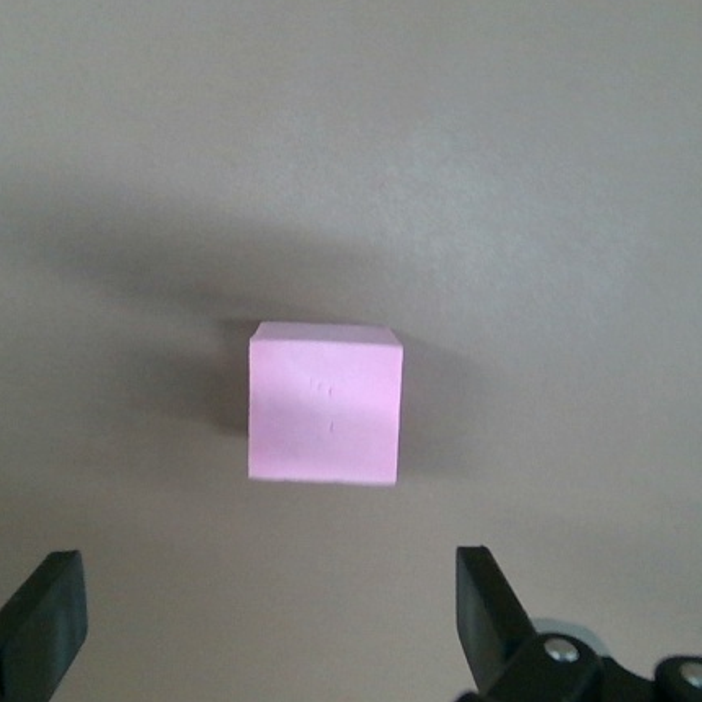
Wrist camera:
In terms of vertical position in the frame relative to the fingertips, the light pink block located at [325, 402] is further up.
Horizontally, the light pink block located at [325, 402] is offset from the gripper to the right.
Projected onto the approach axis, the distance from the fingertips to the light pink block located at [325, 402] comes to 0.10 m.
